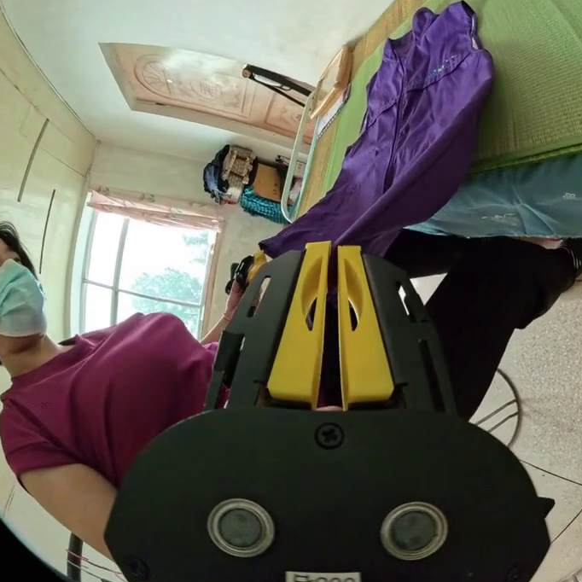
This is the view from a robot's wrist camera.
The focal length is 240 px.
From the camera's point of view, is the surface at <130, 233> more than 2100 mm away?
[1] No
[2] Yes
[2] Yes
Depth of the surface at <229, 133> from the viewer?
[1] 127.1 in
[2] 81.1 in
[2] 81.1 in
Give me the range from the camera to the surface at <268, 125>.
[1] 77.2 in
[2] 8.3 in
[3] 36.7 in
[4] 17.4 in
[1] 77.2 in
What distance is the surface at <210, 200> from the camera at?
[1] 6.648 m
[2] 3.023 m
[2] 3.023 m
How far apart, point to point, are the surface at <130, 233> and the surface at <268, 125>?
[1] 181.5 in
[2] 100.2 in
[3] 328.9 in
[2] 100.2 in
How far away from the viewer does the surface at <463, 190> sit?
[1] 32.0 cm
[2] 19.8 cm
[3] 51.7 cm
[1] 32.0 cm
